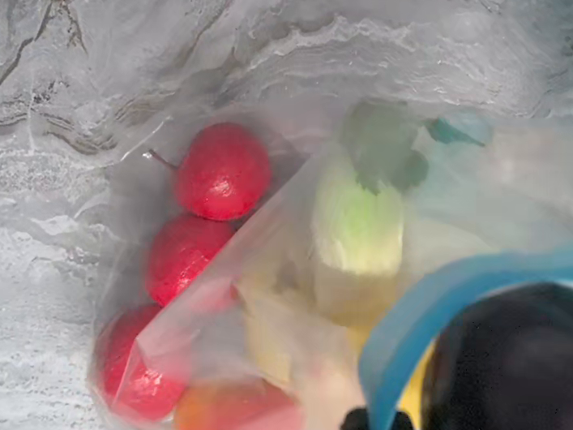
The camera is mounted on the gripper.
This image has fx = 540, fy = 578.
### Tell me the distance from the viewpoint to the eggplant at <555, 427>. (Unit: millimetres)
around 73 mm

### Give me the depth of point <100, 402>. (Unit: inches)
around 15.9 in

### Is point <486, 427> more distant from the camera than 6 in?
nope

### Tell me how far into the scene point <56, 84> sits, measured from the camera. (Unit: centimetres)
around 41.7 cm

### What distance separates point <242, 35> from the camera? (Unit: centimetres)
around 39.8 cm

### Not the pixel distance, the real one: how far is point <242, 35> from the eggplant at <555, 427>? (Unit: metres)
around 0.365 m

